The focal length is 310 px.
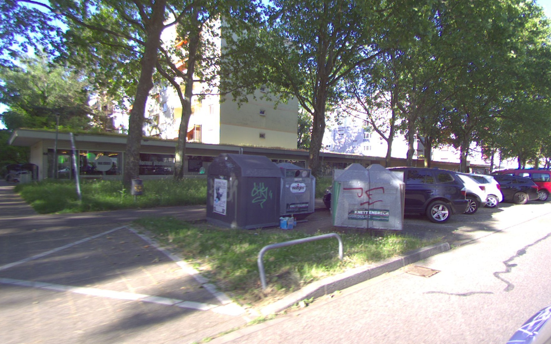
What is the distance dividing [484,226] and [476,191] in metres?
3.30

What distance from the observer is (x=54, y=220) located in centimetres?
728

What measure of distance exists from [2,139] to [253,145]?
2906 centimetres

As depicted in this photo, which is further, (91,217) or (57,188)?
(57,188)

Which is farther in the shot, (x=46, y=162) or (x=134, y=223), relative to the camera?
(x=46, y=162)

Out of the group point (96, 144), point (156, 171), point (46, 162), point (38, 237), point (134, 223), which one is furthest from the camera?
point (156, 171)

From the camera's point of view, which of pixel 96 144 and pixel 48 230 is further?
pixel 96 144

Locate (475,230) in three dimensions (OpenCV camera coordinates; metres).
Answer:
(5.31, 1.49, 8.24)

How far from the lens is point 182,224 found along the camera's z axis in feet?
22.8

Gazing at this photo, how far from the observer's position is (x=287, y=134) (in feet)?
133

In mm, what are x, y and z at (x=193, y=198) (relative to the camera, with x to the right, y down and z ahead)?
(-2876, 892, 10951)

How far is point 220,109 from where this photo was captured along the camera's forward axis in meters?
33.8

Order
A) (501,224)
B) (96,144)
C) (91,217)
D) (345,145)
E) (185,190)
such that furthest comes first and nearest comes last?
(345,145) > (96,144) > (185,190) > (501,224) > (91,217)

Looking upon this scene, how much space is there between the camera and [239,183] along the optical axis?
719 cm

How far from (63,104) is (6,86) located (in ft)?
25.9

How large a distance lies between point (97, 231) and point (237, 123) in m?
29.7

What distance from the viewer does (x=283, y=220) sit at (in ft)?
26.0

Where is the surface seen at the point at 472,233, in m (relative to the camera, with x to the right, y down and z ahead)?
(4.90, 1.48, 7.73)

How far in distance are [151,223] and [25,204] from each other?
6.03 meters

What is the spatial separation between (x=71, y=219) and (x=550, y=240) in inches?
441

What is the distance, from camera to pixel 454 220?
962cm

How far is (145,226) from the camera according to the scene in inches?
271

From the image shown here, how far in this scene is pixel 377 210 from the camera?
21.9ft
